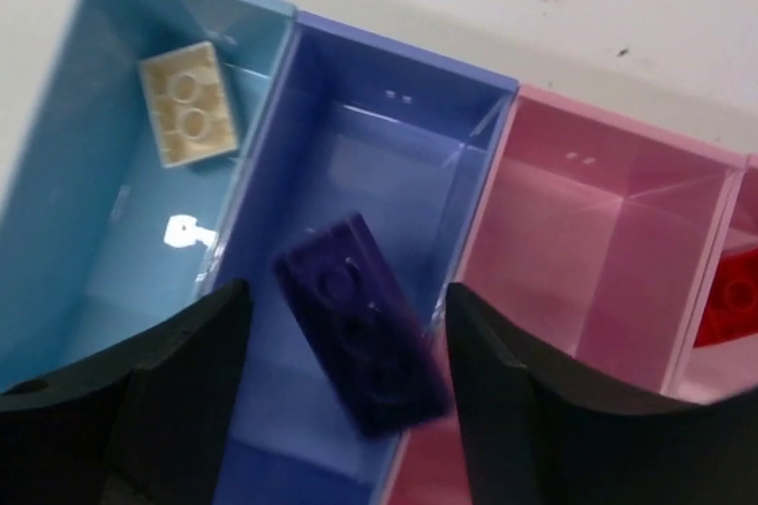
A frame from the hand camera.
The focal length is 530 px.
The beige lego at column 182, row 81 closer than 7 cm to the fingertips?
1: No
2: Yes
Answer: 1
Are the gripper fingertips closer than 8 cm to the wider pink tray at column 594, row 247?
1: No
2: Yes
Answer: 1
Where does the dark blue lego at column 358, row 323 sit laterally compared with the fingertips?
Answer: Right by 0.4 cm.
